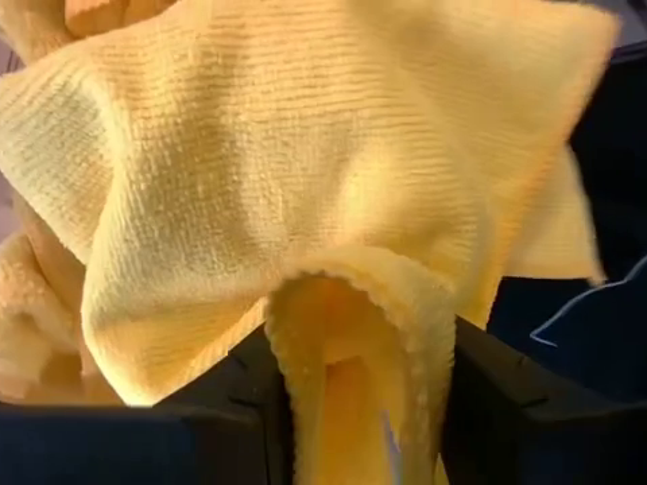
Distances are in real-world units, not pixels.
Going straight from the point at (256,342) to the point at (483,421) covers 40 mm.
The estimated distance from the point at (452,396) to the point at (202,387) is 45 mm.
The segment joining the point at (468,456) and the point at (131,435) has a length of 60 mm.
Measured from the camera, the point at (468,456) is 75 mm away.
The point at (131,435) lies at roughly 36 mm from the camera.
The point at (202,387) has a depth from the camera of 64 mm.
